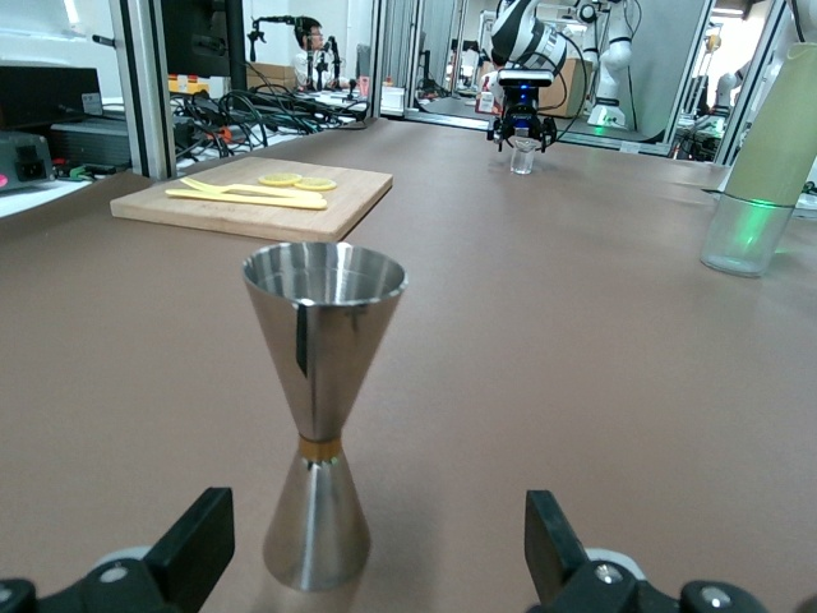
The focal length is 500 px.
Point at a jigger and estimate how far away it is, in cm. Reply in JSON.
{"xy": [327, 350], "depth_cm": 13.4}
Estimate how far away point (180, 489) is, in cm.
20.9
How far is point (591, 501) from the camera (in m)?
0.230
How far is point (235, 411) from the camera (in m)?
0.259
